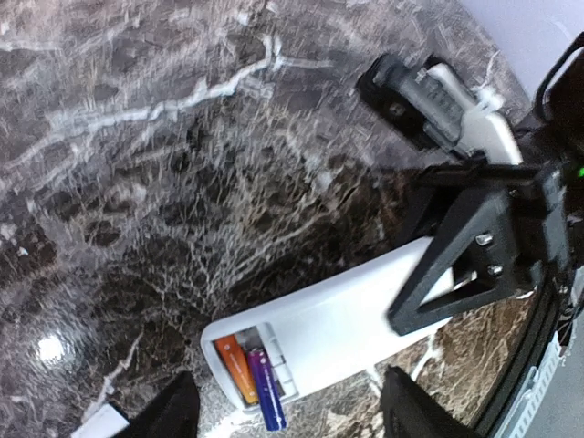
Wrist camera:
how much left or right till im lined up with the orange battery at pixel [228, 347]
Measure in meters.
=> left by 0.028
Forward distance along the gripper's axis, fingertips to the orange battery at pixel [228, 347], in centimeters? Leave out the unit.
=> 3.4
